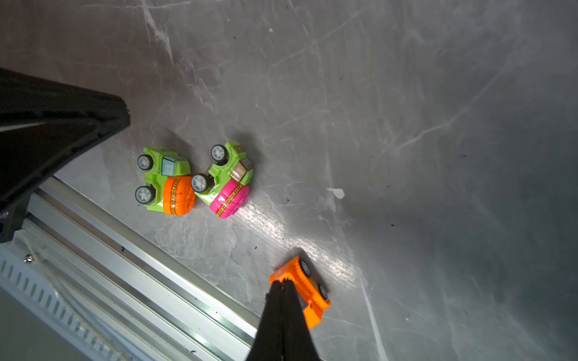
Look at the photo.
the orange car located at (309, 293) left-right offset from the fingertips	right 0.021 metres
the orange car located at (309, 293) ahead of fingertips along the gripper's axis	0.034 metres
